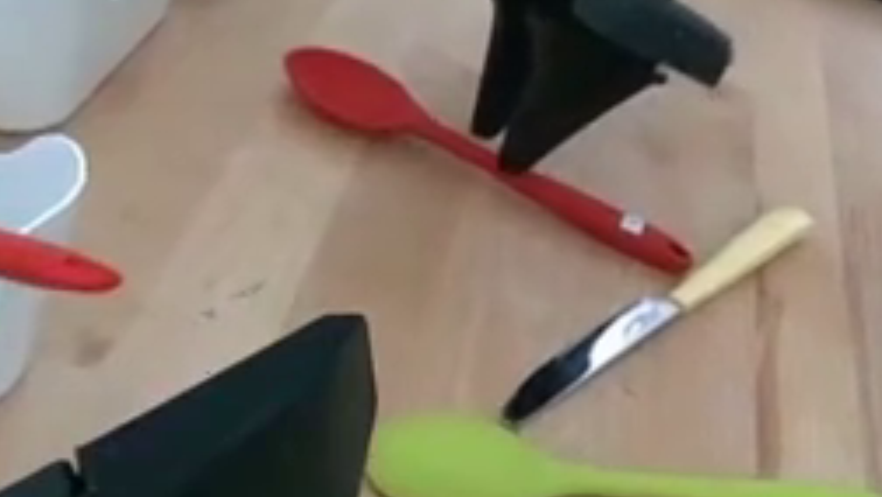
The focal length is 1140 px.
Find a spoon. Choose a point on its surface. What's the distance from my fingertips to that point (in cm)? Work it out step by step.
Where the fingertips would meet: at (715, 347), depth ≈ 11.0 cm
Spoon: at (477, 155), depth ≈ 50.0 cm
Forward = object depth - fingertip depth = 50.0 - 11.0 = 39.0 cm
Right of the fingertips ≈ -6.9 cm
Down from the fingertips ≈ -1.6 cm
Distance = √(forward² + right² + down²) = √(39.0² + (-6.9)² + (-1.6)²) = 39.6 cm
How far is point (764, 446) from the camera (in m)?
0.440
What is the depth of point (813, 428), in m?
0.457
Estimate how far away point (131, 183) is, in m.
0.424
